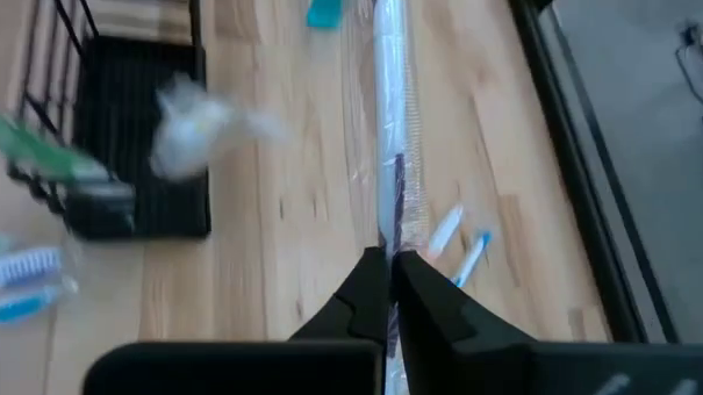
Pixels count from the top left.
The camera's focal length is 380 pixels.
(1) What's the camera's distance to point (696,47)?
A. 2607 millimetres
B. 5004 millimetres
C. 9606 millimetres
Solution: A. 2607 millimetres
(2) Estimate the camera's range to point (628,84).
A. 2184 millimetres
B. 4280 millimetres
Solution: A. 2184 millimetres
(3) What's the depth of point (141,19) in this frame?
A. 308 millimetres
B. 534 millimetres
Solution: A. 308 millimetres
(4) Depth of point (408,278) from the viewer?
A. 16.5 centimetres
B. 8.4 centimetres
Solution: B. 8.4 centimetres
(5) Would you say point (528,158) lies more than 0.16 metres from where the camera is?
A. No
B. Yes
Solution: B. Yes
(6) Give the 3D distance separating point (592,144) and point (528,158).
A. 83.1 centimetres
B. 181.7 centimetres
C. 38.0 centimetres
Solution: B. 181.7 centimetres
